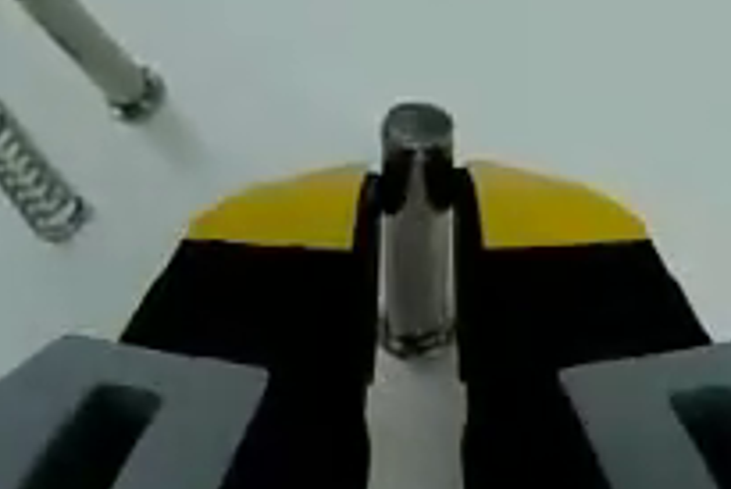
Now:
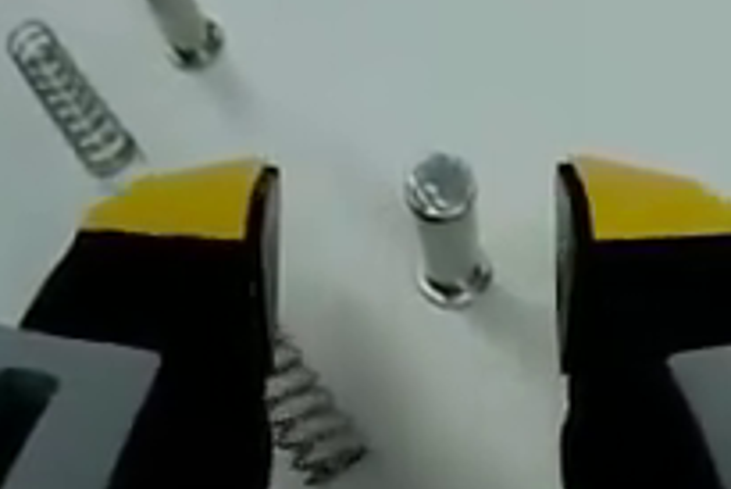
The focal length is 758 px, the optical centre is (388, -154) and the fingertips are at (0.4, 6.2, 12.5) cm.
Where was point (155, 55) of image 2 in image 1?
[96, 112]
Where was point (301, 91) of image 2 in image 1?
[243, 127]
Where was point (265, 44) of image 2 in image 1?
[204, 85]
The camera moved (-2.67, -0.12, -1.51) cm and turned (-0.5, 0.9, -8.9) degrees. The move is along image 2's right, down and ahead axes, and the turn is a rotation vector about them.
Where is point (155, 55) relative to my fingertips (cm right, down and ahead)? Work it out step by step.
Match in image 1: (96, 112)
Lens distortion: too large to triangulate
Depth by eye ≈ 20.7 cm
Right of the camera ≈ -6.8 cm
Down from the camera ≈ 6.1 cm
Offset = (right, down, depth) - fingertips = (-6.8, 6.1, 20.7) - (0.4, 6.2, 12.5) = (-7.2, -0.1, 8.2) cm
Between the fingers? no
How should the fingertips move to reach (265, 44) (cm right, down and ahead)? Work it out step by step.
Match in image 1: (204, 85)
Lens distortion: too large to triangulate
Depth by eye ≈ 20.7 cm
Right of the camera ≈ -3.5 cm
Down from the camera ≈ 5.6 cm
Offset = (right, down, depth) - fingertips = (-3.5, 5.6, 20.7) - (0.4, 6.2, 12.5) = (-3.9, -0.6, 8.2) cm
Between the fingers? no
